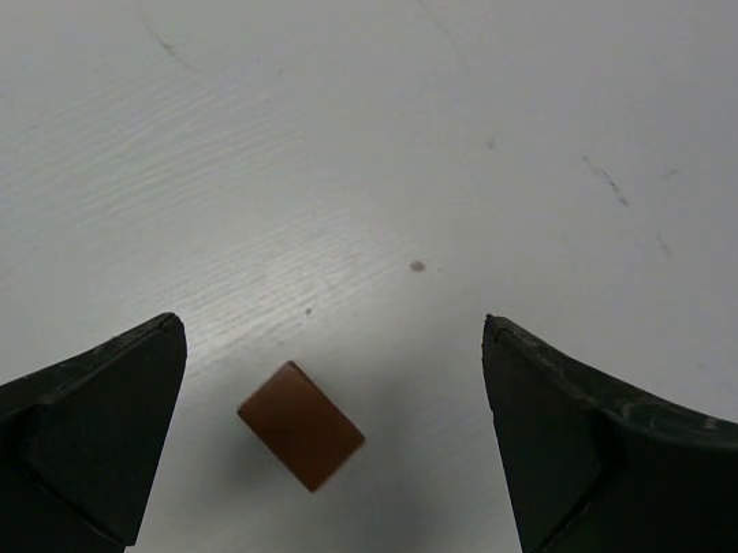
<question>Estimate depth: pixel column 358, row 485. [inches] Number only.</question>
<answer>9.4</answer>
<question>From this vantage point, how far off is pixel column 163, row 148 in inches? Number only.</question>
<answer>9.8</answer>
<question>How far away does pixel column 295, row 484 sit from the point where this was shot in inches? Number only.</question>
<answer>9.2</answer>
